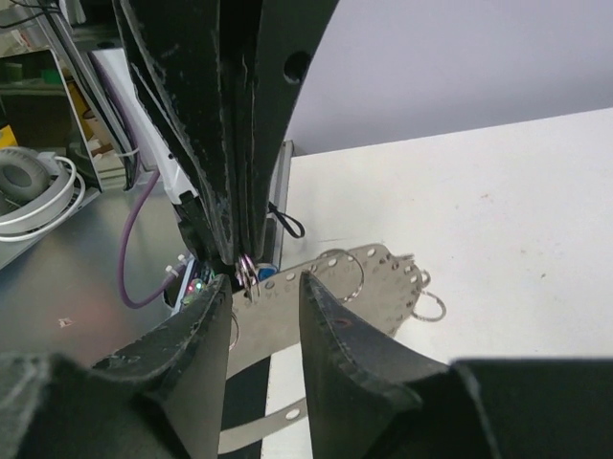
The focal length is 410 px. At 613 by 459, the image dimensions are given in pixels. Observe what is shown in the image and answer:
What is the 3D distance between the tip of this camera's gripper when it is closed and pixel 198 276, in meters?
0.397

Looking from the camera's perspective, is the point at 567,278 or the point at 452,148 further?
the point at 452,148

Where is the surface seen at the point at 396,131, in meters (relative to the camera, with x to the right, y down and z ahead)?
(0.154, -0.171, 0.736)

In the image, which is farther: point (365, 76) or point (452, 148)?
point (365, 76)

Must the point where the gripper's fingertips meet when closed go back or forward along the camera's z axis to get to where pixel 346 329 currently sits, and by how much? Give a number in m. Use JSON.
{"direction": "back", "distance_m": 0.056}

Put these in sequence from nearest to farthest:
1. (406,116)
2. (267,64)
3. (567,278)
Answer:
(267,64)
(567,278)
(406,116)

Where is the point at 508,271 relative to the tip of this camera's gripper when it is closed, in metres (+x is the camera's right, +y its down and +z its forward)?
(0.218, 0.023, 0.289)

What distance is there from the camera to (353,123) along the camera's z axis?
72.8cm

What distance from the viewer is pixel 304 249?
20.37 inches

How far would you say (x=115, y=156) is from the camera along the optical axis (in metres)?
0.696

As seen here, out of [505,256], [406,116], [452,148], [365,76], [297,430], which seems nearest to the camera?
[297,430]

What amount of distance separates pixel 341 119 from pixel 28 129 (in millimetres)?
604

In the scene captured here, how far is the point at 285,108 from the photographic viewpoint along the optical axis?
4.47 inches

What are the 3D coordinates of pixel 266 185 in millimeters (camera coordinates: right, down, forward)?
(-13, -14, 130)

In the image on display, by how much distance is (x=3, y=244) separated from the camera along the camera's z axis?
61.5 cm

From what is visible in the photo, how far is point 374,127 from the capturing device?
731 mm

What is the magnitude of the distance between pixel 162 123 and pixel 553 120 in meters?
0.638

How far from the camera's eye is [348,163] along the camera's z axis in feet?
2.093

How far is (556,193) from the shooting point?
50.9 cm

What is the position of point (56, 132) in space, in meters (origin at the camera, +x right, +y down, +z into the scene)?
(-0.444, -0.173, 0.693)

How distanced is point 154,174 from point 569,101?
26.98 inches

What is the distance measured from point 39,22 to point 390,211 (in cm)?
56.0

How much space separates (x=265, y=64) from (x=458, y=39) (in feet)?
2.038

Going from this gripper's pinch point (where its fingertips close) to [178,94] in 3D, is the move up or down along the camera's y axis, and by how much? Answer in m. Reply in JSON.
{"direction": "up", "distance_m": 0.052}

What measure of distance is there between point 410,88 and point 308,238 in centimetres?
32.6

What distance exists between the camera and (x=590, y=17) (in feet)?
1.978

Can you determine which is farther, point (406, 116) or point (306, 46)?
point (406, 116)
